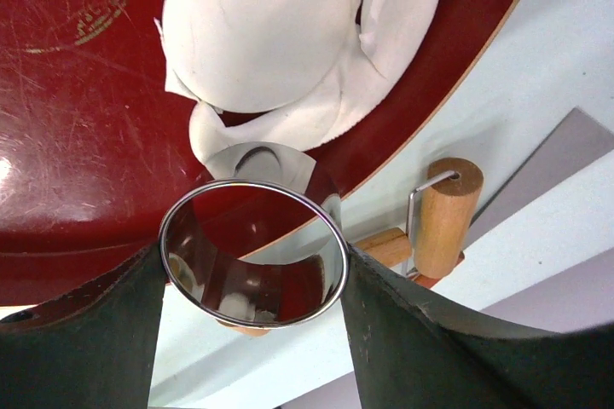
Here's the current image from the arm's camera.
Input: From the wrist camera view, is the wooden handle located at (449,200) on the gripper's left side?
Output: no
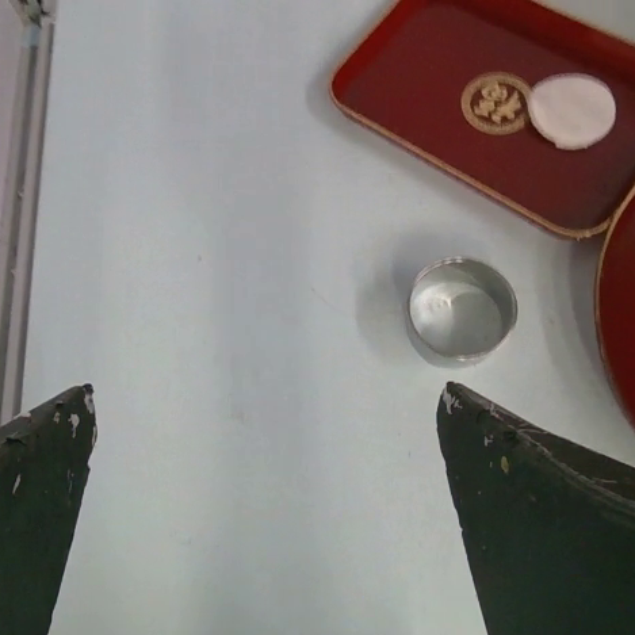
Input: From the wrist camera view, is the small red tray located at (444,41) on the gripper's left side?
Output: no
